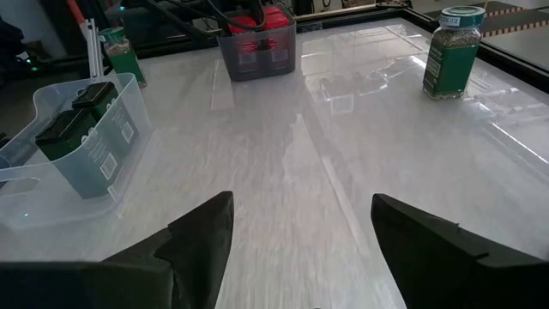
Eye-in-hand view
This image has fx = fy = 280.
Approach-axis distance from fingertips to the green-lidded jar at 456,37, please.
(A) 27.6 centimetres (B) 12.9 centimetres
(A)
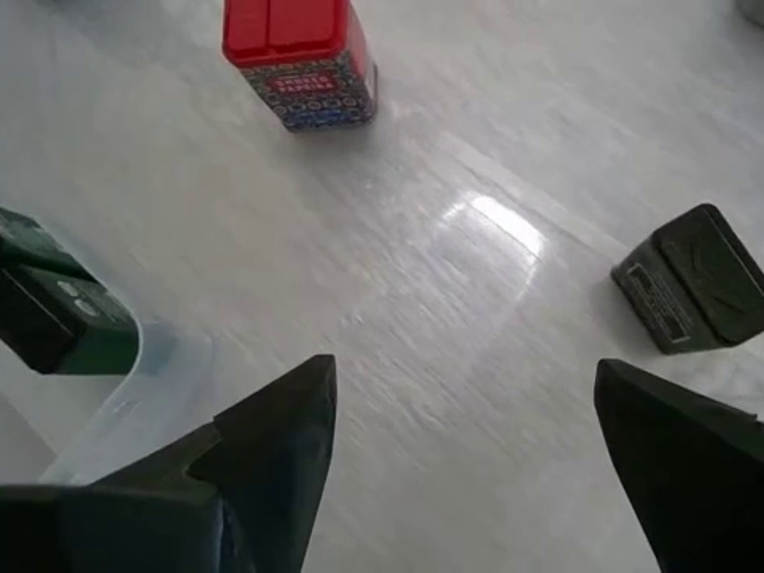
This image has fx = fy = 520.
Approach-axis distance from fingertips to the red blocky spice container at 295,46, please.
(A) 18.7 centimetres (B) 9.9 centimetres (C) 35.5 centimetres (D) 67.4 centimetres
(A)
